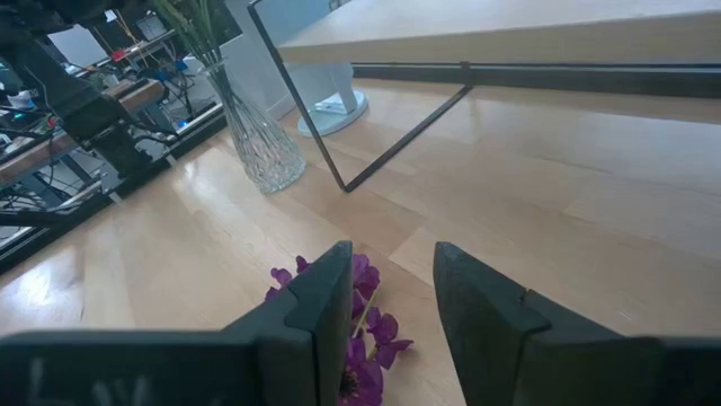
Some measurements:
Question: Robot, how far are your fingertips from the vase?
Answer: 32.8 centimeters

